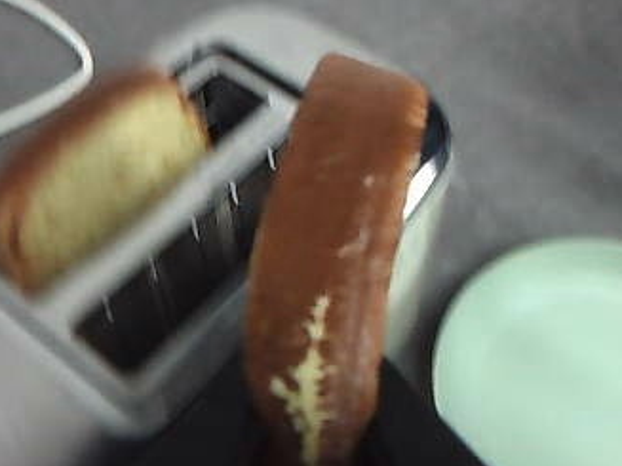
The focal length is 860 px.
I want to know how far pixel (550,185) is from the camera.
Around 602 mm.
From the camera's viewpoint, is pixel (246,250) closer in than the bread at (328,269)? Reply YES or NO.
NO
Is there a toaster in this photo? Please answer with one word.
Yes
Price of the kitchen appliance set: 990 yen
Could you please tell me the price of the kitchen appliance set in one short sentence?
The kitchen appliance set costs 990 yen.
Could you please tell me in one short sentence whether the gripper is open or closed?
The gripper is closed around a slice of bread.
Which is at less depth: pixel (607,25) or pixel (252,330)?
Pretty sure it's pixel (252,330).
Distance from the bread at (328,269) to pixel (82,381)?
Looks like 252 mm.
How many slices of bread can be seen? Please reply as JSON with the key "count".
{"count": 2}
